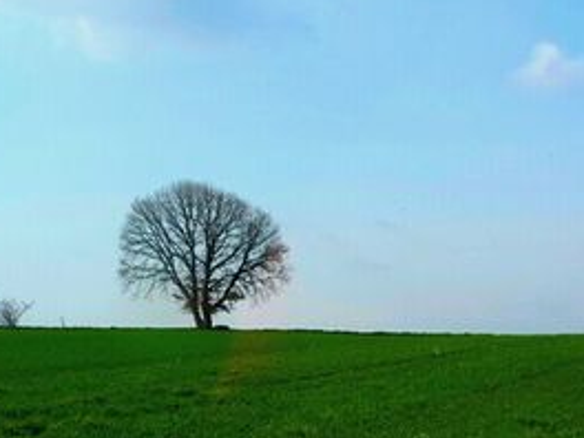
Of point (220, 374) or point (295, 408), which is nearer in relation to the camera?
point (295, 408)

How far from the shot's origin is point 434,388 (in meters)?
36.8

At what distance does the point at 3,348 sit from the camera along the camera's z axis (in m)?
62.1

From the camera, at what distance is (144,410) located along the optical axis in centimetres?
3272

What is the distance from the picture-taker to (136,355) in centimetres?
5789

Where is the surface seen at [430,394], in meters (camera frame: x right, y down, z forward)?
(3.64, 4.64, 35.06)

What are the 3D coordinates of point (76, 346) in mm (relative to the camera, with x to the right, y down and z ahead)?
(-10256, 6051, 62561)

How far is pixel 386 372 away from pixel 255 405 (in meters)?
10.3

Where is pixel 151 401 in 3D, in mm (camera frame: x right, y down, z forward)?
(-3681, 4779, 34535)

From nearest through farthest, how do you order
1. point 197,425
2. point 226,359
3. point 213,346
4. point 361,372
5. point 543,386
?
point 197,425
point 543,386
point 361,372
point 226,359
point 213,346

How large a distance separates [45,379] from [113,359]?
35.3 feet

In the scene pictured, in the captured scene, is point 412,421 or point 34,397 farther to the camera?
point 34,397

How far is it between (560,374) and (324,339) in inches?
1196

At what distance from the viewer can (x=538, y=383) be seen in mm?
37549

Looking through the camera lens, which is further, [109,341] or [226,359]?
[109,341]

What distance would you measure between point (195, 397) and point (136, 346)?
27.5 m

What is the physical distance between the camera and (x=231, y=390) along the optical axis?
3820 cm

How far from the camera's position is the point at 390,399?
112 ft

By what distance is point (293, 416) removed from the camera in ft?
101

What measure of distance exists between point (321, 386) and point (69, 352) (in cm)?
2258

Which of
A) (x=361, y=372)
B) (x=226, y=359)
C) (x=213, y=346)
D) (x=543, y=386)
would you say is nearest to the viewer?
(x=543, y=386)

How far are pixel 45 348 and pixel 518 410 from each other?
34745mm

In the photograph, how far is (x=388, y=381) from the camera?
39602 millimetres
